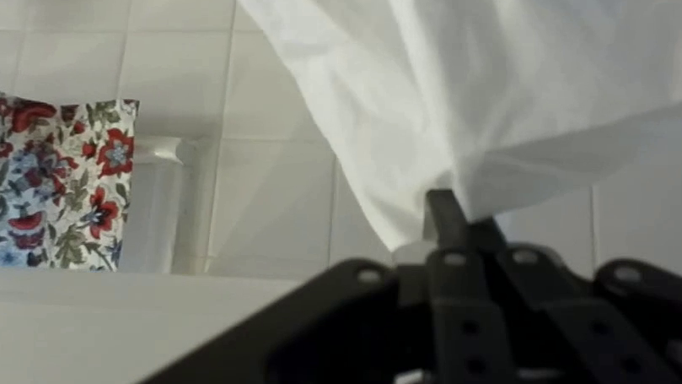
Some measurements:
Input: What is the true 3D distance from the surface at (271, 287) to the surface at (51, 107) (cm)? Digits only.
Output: 43
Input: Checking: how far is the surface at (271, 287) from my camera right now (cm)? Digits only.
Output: 24
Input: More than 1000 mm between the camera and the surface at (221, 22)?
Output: No
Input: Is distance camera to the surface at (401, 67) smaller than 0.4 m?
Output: Yes
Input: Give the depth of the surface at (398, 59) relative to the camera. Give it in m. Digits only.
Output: 0.17
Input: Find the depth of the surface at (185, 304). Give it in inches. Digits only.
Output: 10
